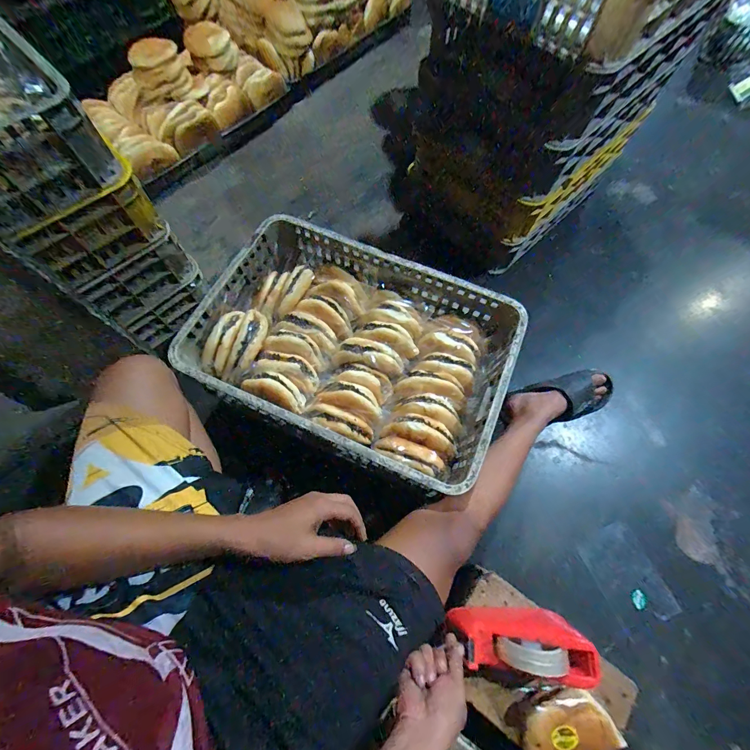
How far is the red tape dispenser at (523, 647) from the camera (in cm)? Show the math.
Edges: (446, 615), (599, 681)
Actual span ≈ 25.9 cm
Apparent span = sqrt((599 - 446)^2 + (681 - 615)^2) = 167 px
Focal length ≈ 340 px
Depth = focal length * actual span / apparent span = 340 * 25.9 / 167 = 52.7 cm
